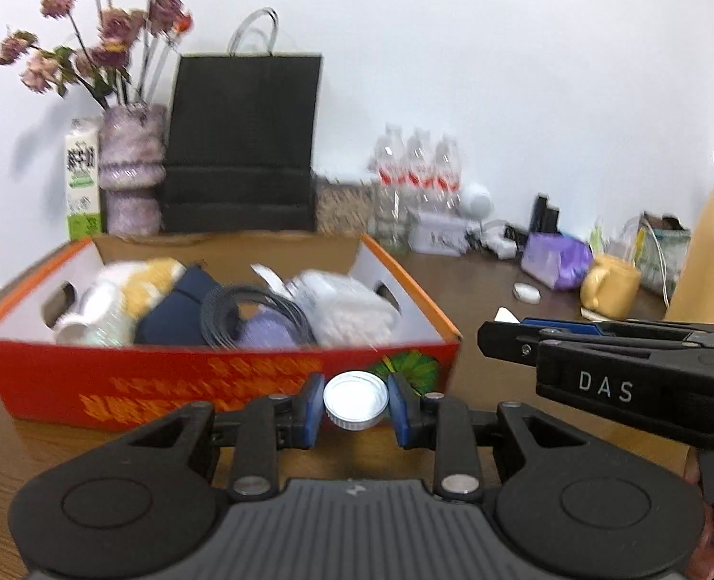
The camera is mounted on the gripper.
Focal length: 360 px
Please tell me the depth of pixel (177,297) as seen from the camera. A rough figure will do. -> About 24 cm.
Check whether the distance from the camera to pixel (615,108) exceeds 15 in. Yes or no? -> Yes.
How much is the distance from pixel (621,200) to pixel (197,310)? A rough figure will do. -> I get 116 cm.
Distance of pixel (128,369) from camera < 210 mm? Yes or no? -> Yes.
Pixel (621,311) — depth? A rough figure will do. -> That's 45 cm.
